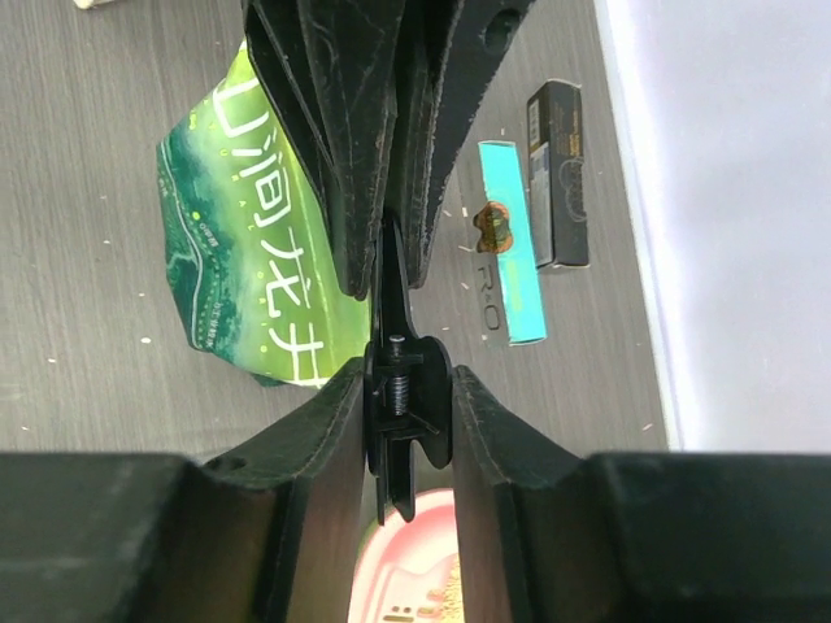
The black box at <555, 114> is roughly 2 inches across.
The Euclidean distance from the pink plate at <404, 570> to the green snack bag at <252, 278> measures 9 inches.
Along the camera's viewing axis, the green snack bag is 11 inches out.
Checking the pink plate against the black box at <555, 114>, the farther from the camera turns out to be the black box.
